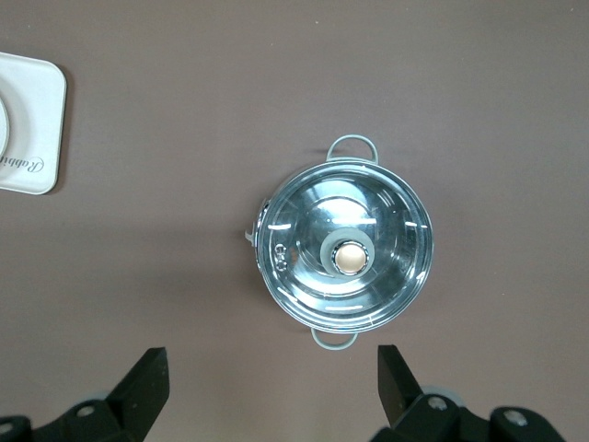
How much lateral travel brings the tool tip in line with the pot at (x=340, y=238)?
2.7 in right, more or less.

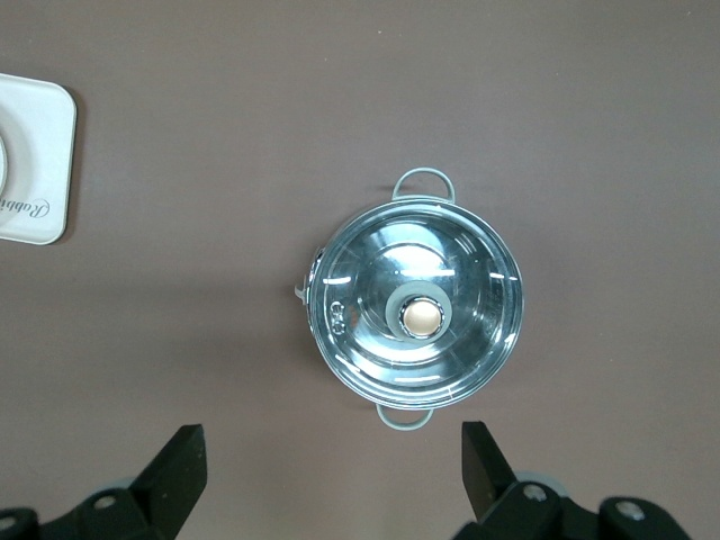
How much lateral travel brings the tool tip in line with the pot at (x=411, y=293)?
2.5 in right, more or less.

